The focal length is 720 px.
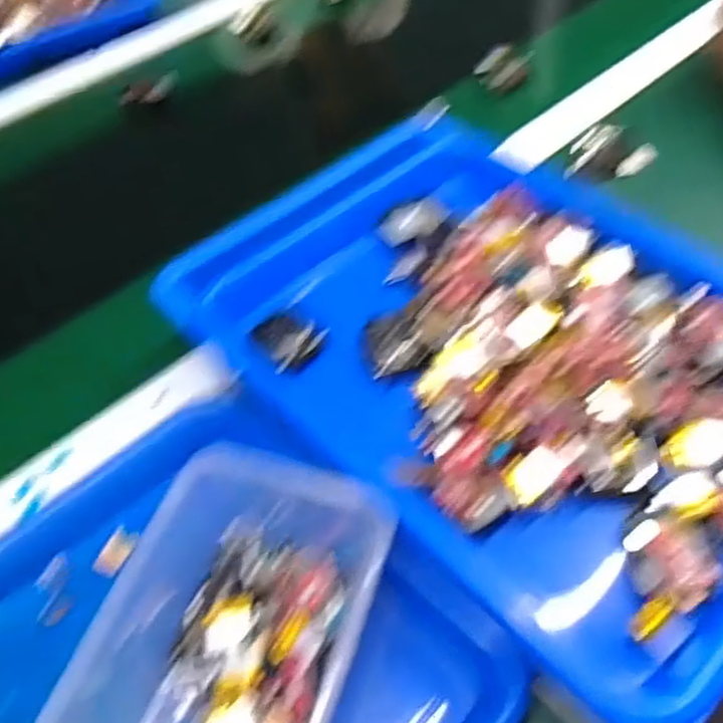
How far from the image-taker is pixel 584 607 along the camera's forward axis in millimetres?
318

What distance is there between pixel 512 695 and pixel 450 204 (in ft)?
0.997

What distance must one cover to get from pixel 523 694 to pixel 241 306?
257 millimetres

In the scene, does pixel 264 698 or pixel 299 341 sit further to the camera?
pixel 299 341

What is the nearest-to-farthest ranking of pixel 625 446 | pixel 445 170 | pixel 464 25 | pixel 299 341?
pixel 625 446
pixel 299 341
pixel 445 170
pixel 464 25

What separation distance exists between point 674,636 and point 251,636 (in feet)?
0.636

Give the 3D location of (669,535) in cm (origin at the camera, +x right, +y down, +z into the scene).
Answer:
(14.3, 8.1, 33.2)

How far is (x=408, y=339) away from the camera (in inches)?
16.27

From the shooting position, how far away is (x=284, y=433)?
1.253 ft

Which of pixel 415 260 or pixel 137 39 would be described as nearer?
pixel 415 260

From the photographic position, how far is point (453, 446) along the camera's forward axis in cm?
36.3

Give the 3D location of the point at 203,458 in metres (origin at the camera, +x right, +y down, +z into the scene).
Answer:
(-0.080, 0.049, 0.362)

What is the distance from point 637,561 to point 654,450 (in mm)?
61

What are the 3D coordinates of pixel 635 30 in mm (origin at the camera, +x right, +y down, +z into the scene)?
(376, -454, 985)

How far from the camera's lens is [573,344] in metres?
0.370

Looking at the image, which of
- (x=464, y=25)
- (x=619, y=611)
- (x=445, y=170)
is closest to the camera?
(x=619, y=611)

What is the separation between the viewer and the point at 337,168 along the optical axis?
1.762ft

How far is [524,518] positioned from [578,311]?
126mm

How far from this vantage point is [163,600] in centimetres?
37.8

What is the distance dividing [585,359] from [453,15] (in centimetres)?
158.8

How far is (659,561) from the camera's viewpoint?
0.327 metres

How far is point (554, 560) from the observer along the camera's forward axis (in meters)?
0.334

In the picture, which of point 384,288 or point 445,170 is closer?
point 384,288
